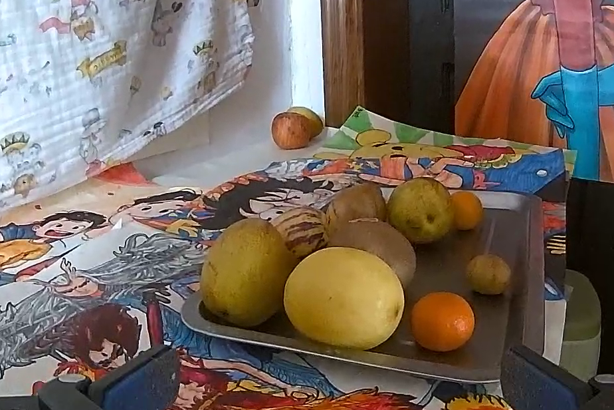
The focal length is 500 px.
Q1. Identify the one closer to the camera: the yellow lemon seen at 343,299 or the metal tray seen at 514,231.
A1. yellow lemon

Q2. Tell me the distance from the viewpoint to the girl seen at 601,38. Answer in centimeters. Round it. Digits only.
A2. 79

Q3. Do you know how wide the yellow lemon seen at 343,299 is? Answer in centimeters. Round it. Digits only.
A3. 6

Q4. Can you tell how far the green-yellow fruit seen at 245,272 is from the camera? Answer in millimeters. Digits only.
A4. 267

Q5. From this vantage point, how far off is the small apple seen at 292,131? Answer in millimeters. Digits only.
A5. 754

